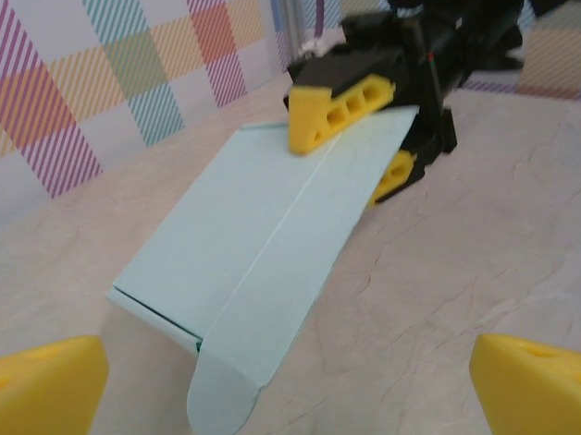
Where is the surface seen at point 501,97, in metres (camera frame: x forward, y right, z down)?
(0.567, 0.330, -0.188)

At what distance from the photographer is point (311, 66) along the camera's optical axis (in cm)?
22.3

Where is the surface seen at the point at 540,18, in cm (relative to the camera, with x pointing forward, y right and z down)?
(22.3, 15.3, -12.3)

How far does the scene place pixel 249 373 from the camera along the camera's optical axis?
0.136m

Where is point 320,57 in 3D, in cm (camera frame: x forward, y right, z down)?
(22.8, 1.9, -10.1)

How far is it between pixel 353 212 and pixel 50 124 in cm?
53.2

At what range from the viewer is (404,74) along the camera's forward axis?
0.664ft

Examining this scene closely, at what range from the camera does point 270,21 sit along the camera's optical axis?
788mm

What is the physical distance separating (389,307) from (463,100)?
43.0cm

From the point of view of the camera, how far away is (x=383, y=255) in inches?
13.59

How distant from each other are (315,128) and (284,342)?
4.53 inches

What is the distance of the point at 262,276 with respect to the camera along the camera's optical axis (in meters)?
0.162

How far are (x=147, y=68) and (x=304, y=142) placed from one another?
0.517 metres

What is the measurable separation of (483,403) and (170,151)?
0.586 metres

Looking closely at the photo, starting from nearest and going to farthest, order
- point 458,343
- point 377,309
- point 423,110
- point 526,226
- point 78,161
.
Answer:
1. point 423,110
2. point 458,343
3. point 377,309
4. point 526,226
5. point 78,161

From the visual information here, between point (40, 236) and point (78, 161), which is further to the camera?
point (78, 161)

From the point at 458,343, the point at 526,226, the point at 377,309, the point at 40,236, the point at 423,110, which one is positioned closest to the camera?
the point at 423,110

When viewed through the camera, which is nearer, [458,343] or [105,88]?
[458,343]

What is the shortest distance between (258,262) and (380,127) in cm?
10.0

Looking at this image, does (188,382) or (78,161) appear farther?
(78,161)

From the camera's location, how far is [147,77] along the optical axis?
610 millimetres

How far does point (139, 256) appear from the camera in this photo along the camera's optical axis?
8.60 inches

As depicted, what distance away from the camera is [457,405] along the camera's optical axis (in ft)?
0.765
